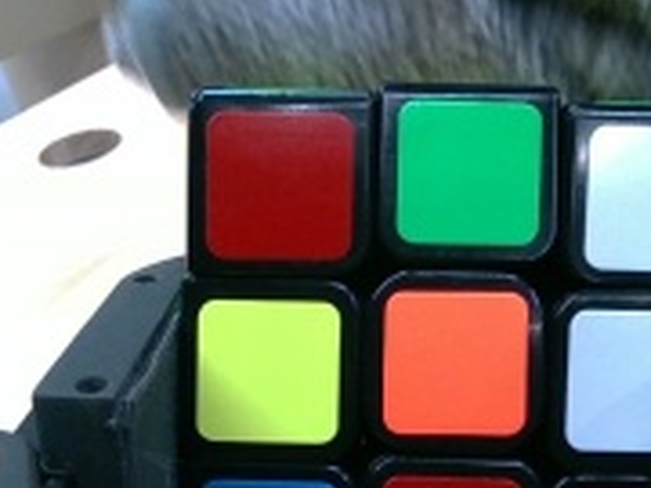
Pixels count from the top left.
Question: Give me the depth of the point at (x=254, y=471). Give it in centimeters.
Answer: 8.7 centimeters

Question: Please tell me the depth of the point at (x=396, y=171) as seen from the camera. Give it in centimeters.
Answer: 8.6 centimeters

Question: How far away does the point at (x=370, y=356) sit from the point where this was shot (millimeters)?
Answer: 86 millimeters

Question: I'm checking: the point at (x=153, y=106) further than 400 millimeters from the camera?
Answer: yep

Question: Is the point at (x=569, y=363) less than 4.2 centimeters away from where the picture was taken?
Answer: nope

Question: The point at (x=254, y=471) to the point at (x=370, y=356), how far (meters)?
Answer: 0.018 meters

